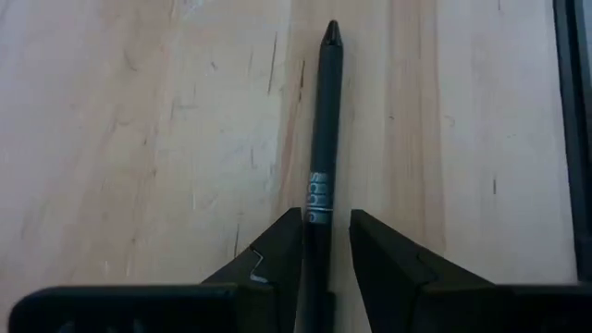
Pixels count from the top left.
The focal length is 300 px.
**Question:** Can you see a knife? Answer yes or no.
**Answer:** no

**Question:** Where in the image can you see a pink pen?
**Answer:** This image doesn't seem to have a pink pen in it.

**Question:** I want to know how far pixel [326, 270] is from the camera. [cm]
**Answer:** 10.4 cm

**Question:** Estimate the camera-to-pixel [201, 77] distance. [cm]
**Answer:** 11.1 cm

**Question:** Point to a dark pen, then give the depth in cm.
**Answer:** [321, 139], 10.9 cm

